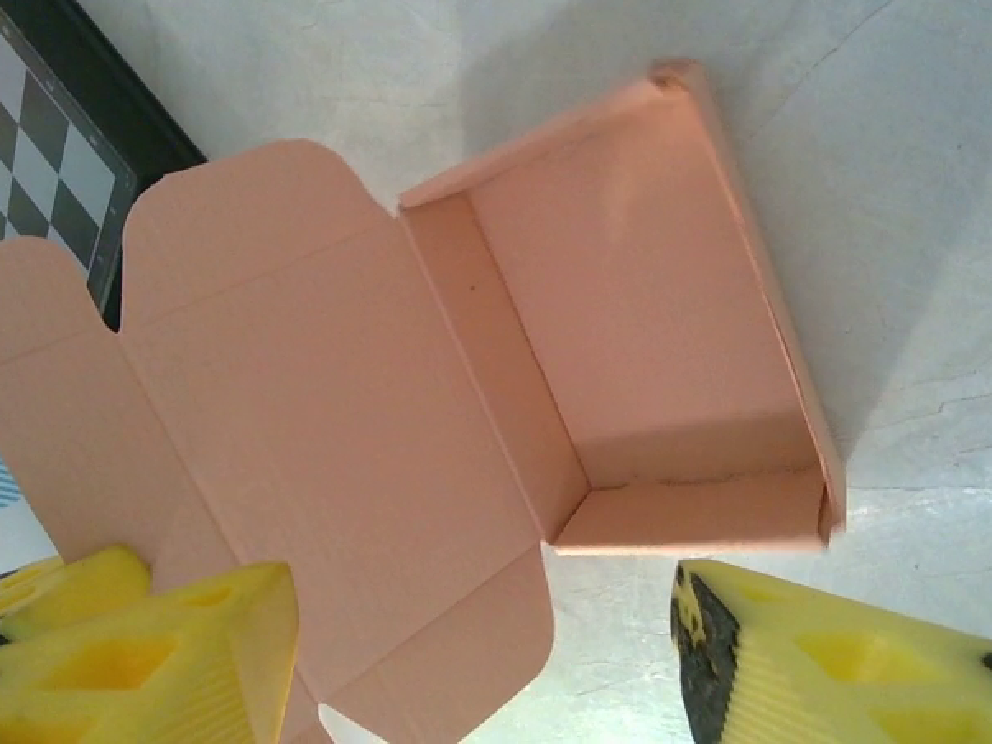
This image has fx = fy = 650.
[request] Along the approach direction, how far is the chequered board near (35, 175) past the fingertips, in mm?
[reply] 314mm
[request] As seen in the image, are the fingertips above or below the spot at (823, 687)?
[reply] Above
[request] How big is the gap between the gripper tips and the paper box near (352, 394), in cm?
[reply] 13.6cm
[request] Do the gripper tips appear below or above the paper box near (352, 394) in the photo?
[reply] Below
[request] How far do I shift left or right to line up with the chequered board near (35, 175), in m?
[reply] Left: 0.259m
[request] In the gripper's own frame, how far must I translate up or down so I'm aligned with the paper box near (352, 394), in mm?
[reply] Down: 38mm
